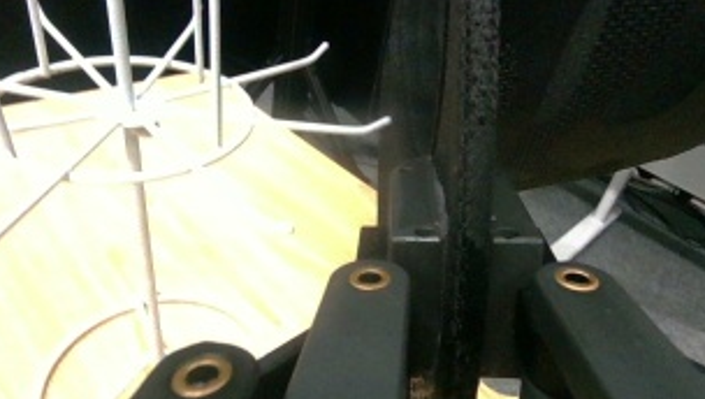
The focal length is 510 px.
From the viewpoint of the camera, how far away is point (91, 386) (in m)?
0.333

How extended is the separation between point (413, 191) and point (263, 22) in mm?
1611

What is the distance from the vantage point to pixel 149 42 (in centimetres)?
129.6

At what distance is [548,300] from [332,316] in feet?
0.097

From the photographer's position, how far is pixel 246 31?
1.542 m

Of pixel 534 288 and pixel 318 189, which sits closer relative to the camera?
pixel 534 288

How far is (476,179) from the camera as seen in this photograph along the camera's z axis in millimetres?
72

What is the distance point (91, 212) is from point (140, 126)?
28.7cm

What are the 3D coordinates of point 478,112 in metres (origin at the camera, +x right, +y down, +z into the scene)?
(0.018, -0.012, 0.069)

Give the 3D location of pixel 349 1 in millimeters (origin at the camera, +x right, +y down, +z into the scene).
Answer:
(-9, -662, 1660)

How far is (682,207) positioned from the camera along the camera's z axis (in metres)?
1.843

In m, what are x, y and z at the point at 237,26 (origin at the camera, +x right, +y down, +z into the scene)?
(-0.338, -0.516, 1.510)

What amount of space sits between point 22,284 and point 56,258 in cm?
3.0

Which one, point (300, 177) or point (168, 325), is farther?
point (300, 177)

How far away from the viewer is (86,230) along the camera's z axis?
0.438 m

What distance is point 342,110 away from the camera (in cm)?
192.3

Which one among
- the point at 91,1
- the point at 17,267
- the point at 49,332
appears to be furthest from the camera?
the point at 91,1

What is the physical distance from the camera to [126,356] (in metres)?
0.352

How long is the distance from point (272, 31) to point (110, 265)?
1351mm

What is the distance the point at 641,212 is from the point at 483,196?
6.634 ft

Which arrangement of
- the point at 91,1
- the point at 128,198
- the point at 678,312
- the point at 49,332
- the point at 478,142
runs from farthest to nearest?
1. the point at 678,312
2. the point at 91,1
3. the point at 128,198
4. the point at 49,332
5. the point at 478,142

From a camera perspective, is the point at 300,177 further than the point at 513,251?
Yes

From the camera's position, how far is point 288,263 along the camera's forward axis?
0.443 m
